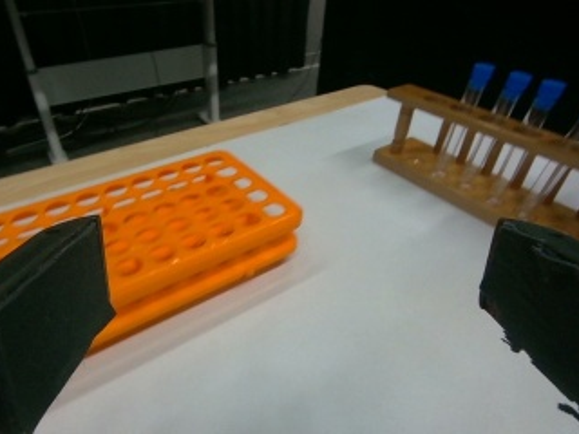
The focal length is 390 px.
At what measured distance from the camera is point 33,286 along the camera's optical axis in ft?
0.201

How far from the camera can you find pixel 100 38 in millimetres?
1781

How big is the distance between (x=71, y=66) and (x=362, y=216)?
61.27 inches

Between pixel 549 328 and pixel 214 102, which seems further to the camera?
pixel 214 102

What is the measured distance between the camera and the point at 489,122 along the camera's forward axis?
368mm

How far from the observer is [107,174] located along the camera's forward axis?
44.8 cm

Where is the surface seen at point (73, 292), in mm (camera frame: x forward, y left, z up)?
(73, 42, -15)

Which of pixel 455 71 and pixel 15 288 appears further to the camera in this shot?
pixel 455 71

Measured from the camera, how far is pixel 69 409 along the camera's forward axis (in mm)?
211

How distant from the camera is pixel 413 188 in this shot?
424 millimetres

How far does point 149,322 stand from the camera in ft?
0.862

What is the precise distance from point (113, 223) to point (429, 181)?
309mm

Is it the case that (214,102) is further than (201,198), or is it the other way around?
(214,102)

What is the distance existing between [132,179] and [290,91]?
2240 millimetres

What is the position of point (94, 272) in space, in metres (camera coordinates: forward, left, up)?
(0.080, 0.041, -0.012)

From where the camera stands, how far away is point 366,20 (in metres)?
1.354

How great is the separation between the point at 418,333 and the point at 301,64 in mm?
2712
